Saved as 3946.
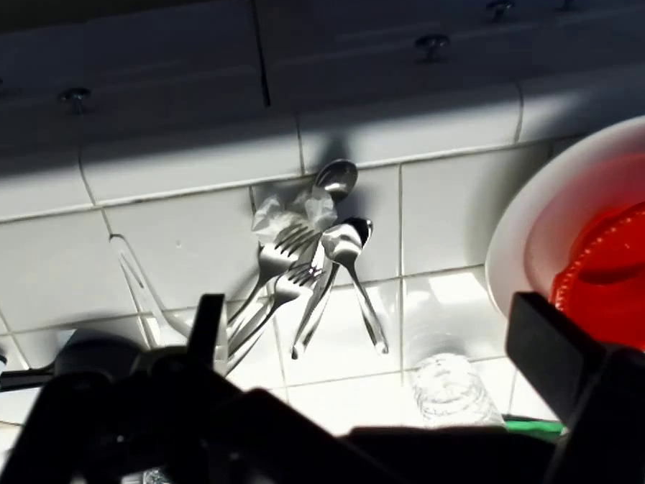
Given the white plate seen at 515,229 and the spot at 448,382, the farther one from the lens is the spot at 448,382.
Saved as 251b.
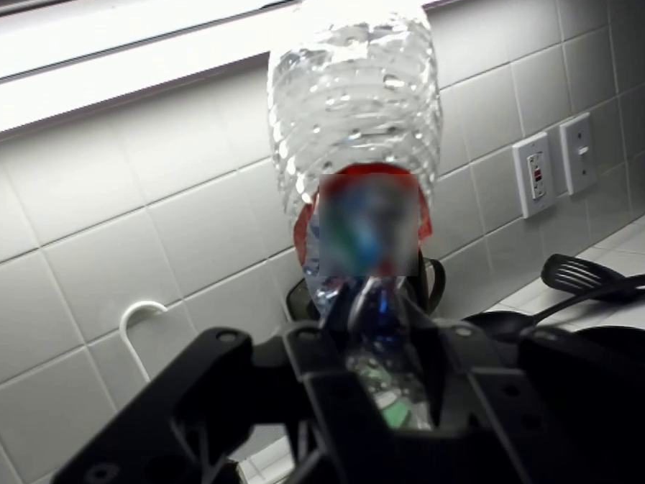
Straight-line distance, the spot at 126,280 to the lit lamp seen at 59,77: 22.5 centimetres.
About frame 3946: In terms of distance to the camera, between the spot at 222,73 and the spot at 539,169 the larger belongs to the spot at 222,73.
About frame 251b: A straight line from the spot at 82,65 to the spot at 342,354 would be 38.0 centimetres long.
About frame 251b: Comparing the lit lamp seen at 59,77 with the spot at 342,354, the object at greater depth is the lit lamp seen at 59,77.
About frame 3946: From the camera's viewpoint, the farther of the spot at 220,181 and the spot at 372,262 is the spot at 372,262.
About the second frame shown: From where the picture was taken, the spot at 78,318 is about 53.2 centimetres away.
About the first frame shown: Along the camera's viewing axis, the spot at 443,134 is 37.9 centimetres out.
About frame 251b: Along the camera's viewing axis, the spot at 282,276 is 64.2 centimetres out.
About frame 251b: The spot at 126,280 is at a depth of 55.2 centimetres.
